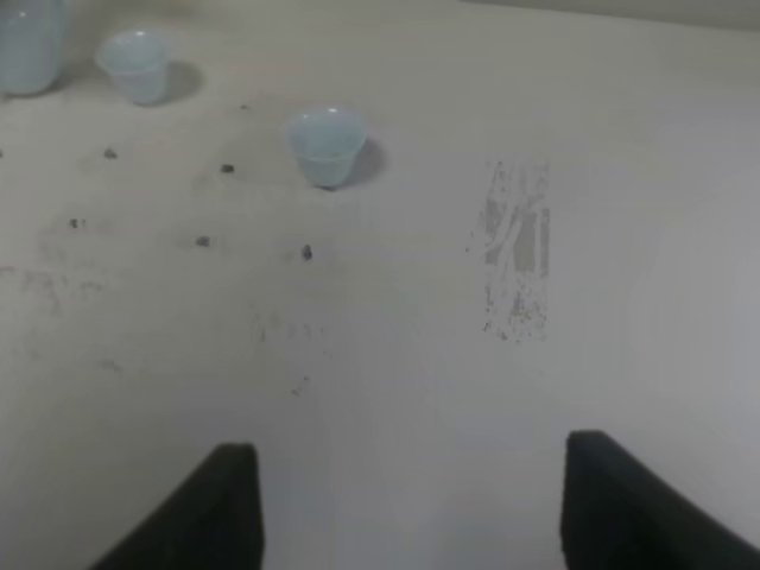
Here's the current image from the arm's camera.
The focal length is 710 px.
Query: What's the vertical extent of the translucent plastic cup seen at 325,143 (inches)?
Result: Approximately 1.8 inches.
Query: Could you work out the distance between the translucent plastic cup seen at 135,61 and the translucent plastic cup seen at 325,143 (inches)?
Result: Approximately 7.4 inches.
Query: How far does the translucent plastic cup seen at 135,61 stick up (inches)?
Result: Approximately 1.7 inches.
